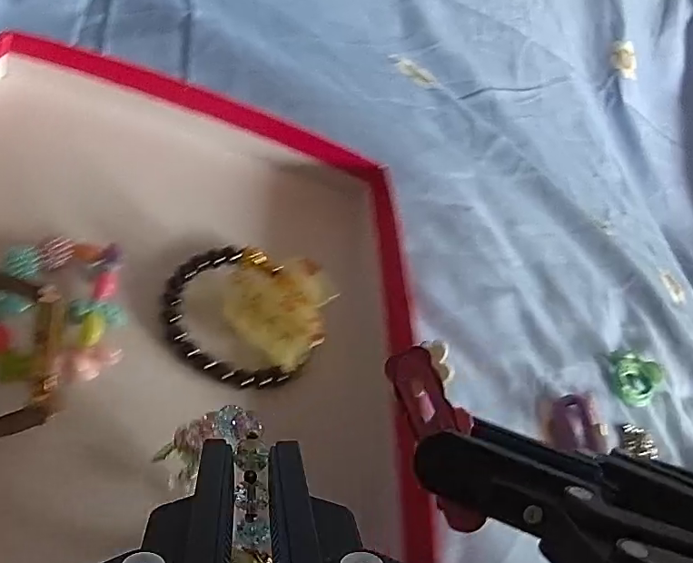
the spot at pixel (x=202, y=558) depth = 7.6cm
camera-nearest of the spot at pixel (x=445, y=450) and the spot at pixel (x=329, y=268) = the spot at pixel (x=445, y=450)
range to the spot at pixel (x=138, y=231) = 22.0cm
the spot at pixel (x=329, y=268)–the spot at pixel (x=313, y=538) distance = 19.0cm
the spot at pixel (x=313, y=538) depth estimate = 8.3cm
distant one of the spot at pixel (x=561, y=380), the spot at pixel (x=301, y=379) = the spot at pixel (x=561, y=380)
